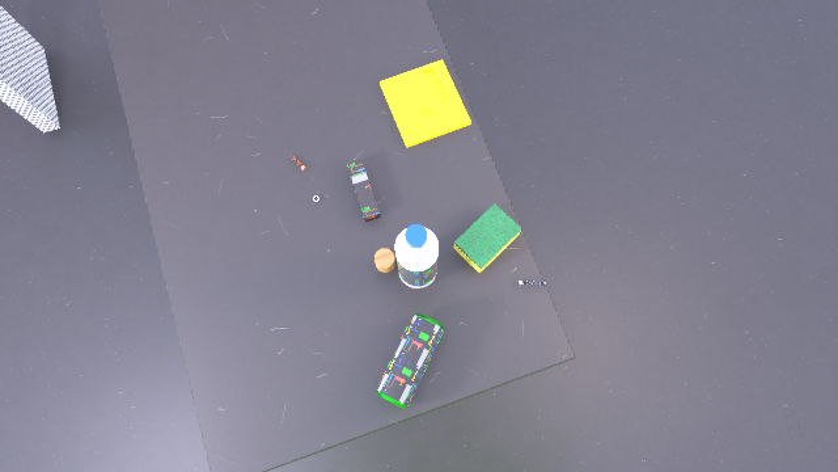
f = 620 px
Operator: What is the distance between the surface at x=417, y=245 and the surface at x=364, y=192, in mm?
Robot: 239mm
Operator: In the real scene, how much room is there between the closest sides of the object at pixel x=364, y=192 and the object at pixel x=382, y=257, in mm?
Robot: 59mm
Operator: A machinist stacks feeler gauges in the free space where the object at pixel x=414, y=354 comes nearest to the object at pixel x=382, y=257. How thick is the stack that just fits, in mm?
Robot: 84mm
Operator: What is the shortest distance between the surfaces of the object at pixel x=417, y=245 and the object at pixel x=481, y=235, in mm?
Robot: 37mm
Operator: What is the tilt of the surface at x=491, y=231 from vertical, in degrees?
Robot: 90 deg
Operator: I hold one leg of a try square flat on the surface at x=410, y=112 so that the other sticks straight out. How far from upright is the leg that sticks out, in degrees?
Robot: 0 deg
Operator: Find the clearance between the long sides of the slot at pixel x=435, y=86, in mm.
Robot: 18mm
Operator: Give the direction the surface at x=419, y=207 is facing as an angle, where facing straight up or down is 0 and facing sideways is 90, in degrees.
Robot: 0 deg
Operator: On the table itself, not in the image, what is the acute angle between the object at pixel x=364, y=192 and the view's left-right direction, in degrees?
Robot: 71 deg
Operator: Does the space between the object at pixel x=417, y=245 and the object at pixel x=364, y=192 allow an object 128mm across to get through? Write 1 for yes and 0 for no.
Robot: 0
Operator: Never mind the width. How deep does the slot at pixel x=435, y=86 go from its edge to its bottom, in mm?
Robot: 6mm
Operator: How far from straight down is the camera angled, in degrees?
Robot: 17 deg
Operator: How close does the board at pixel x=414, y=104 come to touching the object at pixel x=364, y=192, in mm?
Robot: 80mm
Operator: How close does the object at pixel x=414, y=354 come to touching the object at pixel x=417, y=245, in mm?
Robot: 46mm
